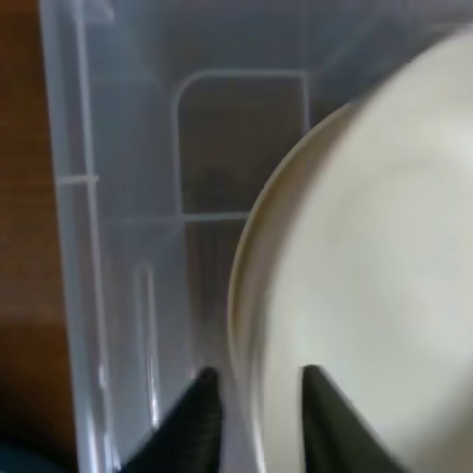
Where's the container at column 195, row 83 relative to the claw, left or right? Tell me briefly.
Pretty sure it's left.

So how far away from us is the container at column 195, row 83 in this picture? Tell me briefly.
22.0 centimetres.

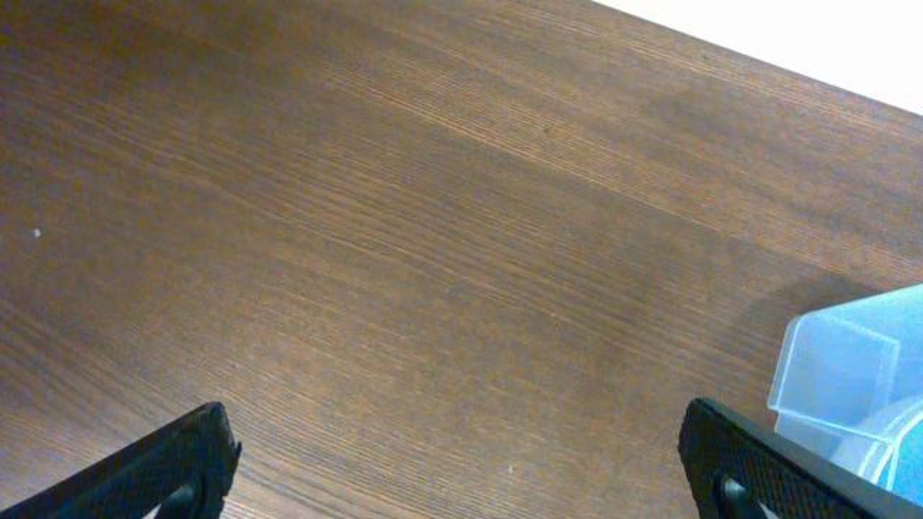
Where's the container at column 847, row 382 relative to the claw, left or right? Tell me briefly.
Pretty sure it's right.

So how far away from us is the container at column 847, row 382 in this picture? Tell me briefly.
30.6 centimetres.

